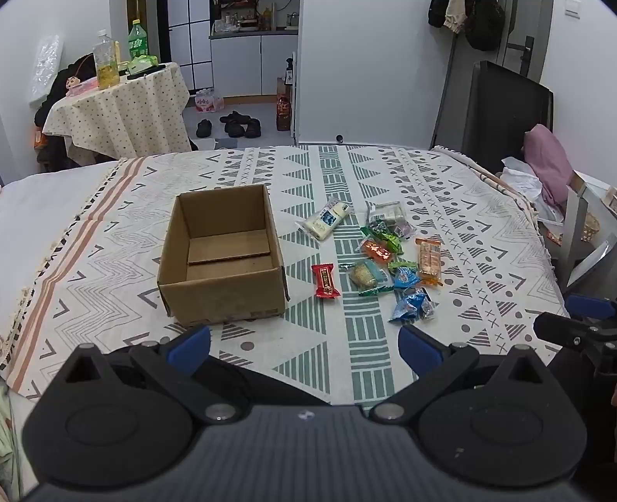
3D dist the spot at 510,299 to the spot at 541,350 - 4.4 inches
3D dist the spot at 494,322 to the spot at 101,273 - 27.2 inches
3D dist the spot at 451,160 to the spot at 106,128 - 44.3 inches
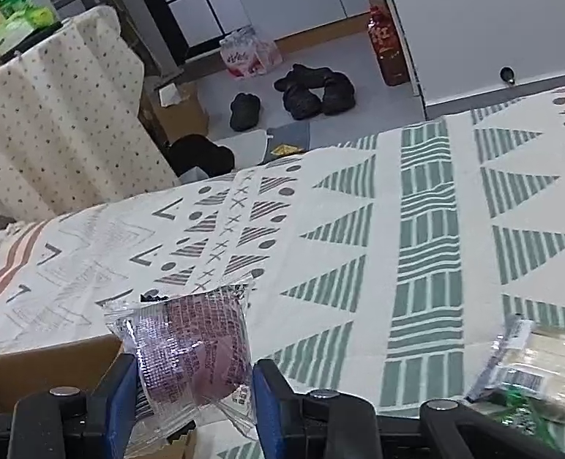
3D dist the spot at 146,330 to the spot at 302,291 - 12.7 inches
3D dist the spot at 369,83 to the spot at 214,47 - 64.6 inches
3D dist the spot at 127,38 to the spot at 296,253 - 121.0 inches
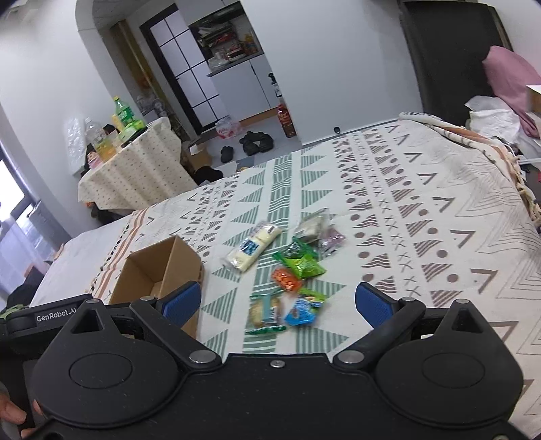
3D dist the spot at 311,69 to the spot at 194,61 - 86.1 inches
3D dist the spot at 466,308 to the spot at 298,188 - 21.0 inches
3D dist the spot at 250,183 to the spot at 195,51 - 117.1 inches
